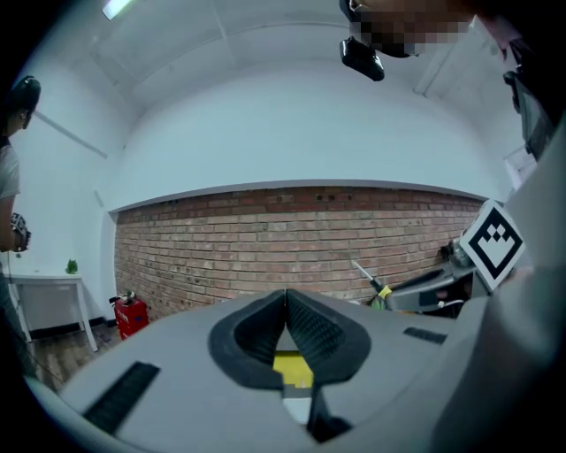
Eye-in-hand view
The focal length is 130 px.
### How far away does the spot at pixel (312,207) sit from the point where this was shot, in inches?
about 30.5 inches

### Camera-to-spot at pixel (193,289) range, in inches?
about 29.9 inches

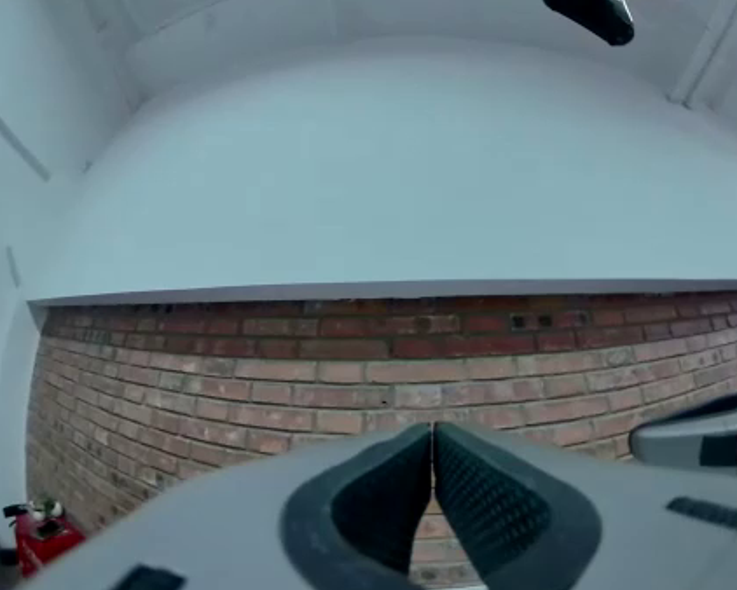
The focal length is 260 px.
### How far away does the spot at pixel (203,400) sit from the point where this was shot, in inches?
about 26.2 inches

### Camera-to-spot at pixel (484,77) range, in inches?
about 32.3 inches

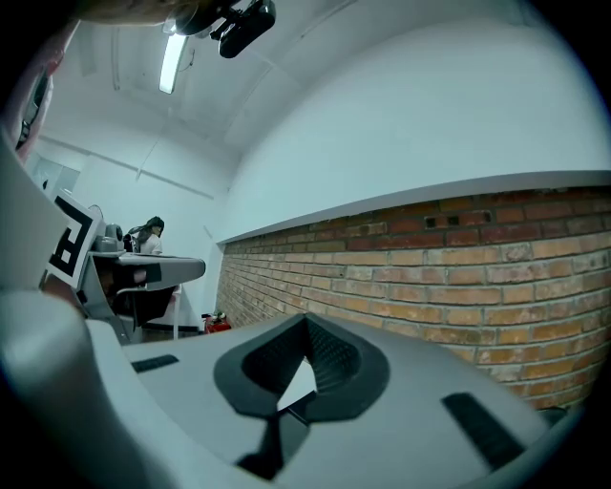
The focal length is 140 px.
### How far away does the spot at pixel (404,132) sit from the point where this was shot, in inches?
about 13.9 inches

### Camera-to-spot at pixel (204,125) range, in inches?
about 64.9 inches

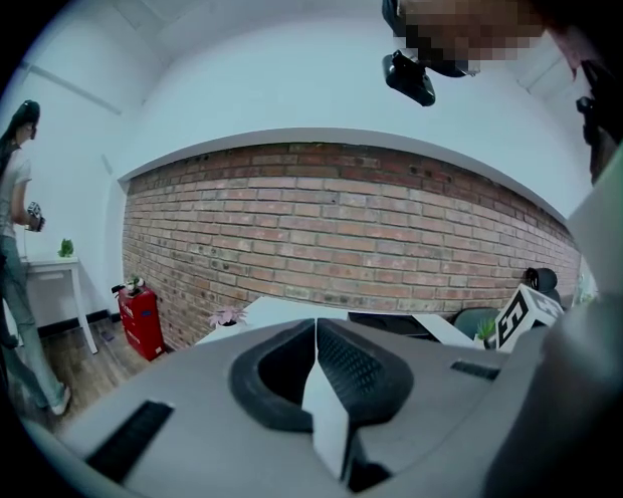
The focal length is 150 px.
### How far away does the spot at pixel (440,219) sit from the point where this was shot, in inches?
about 20.6 inches

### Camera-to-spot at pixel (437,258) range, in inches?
about 20.9 inches

